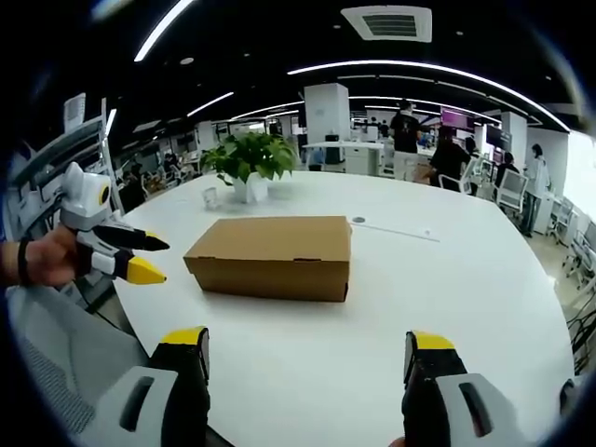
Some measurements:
Judging by depth only, is the point at (359,158) nearer to the viewer than the plant seen at (250,155)?
=> Nope.
What's the z-distance of the point at (277,312) from the camera? Report lengths in centimetres. Reply in plain English.
=> The estimated depth of the point at (277,312) from the camera is 31.3 centimetres.
How far back from the lens is the point at (460,274)? Report lengths in centimetres. Reply in plain English.
=> The point at (460,274) has a depth from the camera of 33.3 centimetres.
